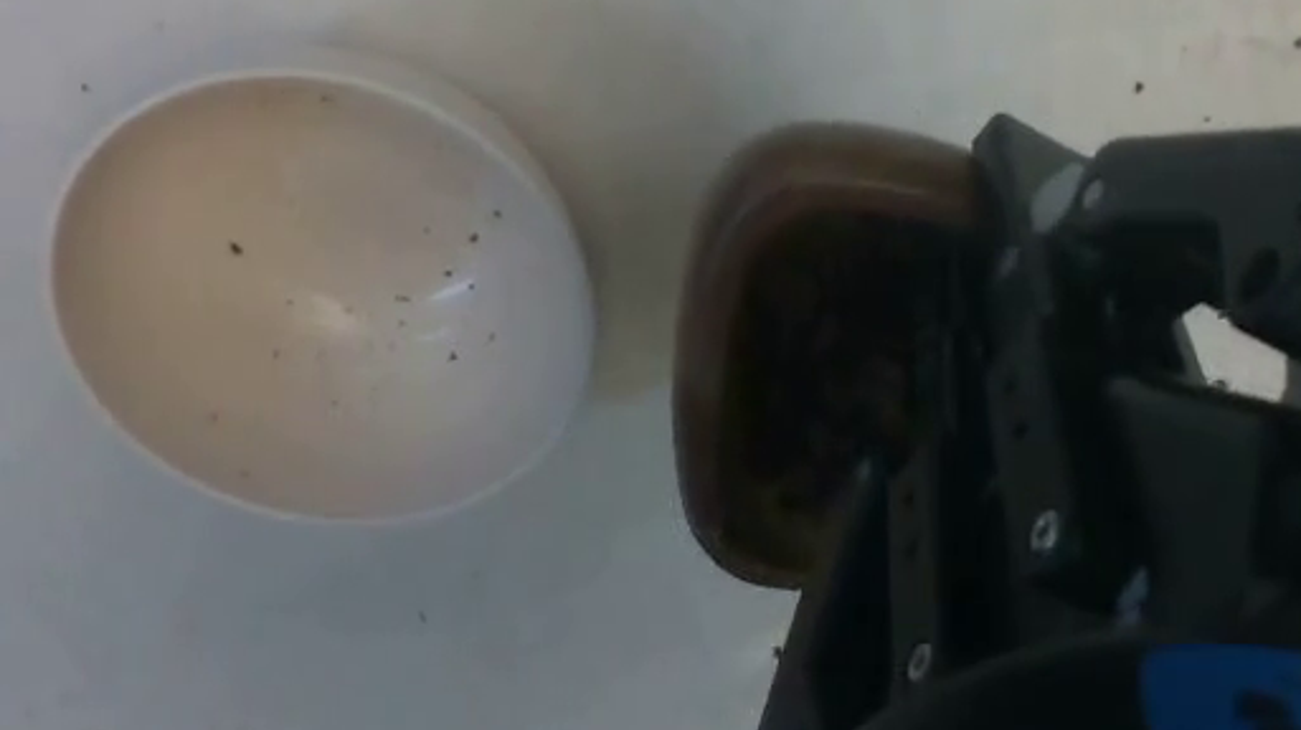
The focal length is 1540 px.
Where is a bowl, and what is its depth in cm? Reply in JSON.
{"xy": [323, 292], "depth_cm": 39.8}
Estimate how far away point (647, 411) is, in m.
0.432
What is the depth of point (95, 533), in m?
0.445
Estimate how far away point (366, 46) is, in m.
0.366
